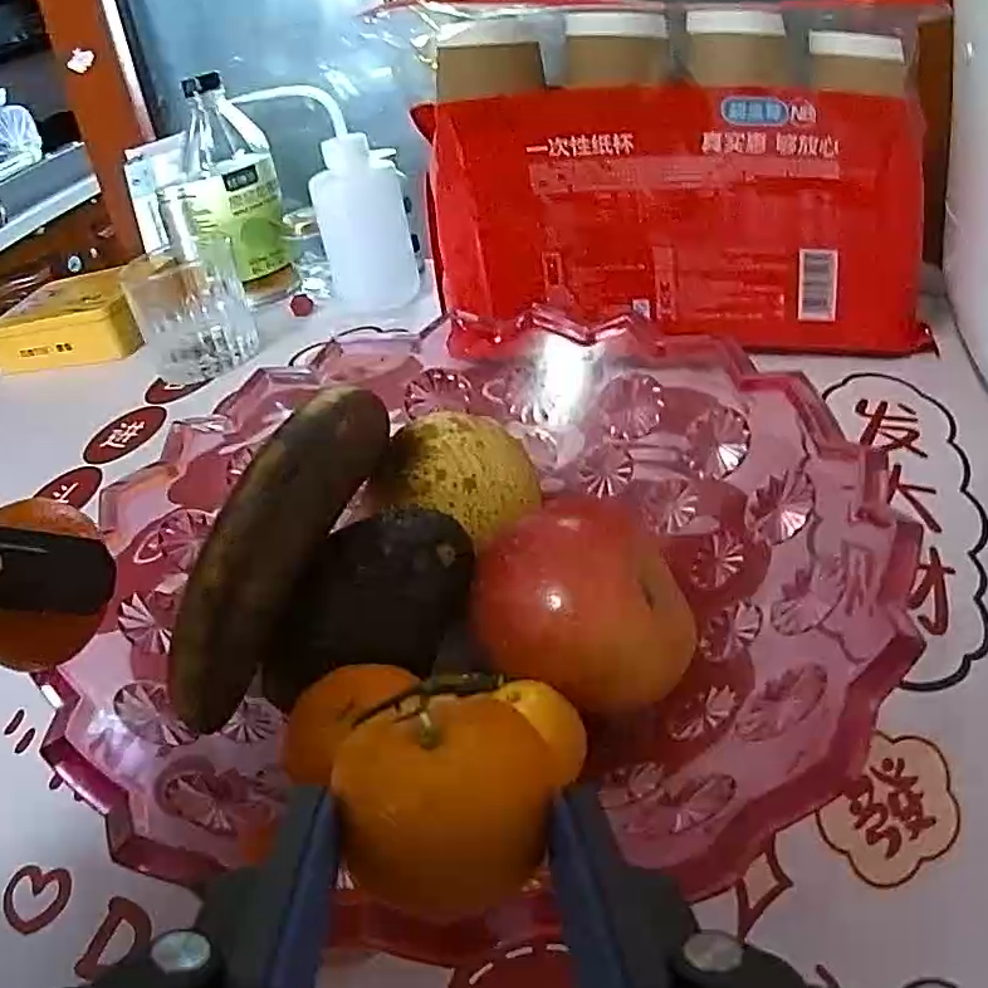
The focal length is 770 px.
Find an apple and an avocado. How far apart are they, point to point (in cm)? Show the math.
Apple: pixel (576, 598), depth ≈ 20.7 cm
Avocado: pixel (380, 593), depth ≈ 21.8 cm
Difference in the image plane ≈ 5.4 cm
Depth difference = 21.8 - 20.7 = 1.1 cm
Straight-line distance = √(difference in the image plane² + depth difference²) = √(5.4² + 1.1²) = 5.5 cm
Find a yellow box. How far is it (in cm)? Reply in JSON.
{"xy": [73, 321], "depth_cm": 54.9}
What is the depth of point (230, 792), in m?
0.206
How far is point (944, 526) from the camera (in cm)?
28.1
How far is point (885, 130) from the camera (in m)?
0.291
